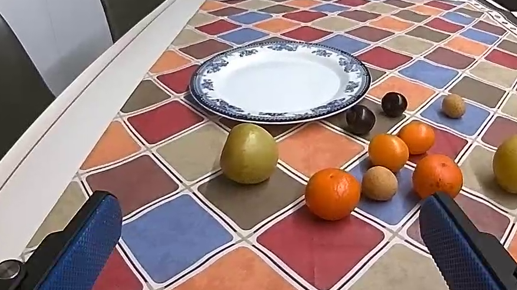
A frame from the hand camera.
Does nudging the tan round fruit at (381, 184) on its left side, as the camera sees it, move it closer or farther, relative to the green fruit at (250, 152)?
Farther.

If the tan round fruit at (381, 184) is dragged toward the green fruit at (250, 152), which side of the tan round fruit at (381, 184) trails, left or right?
Right.

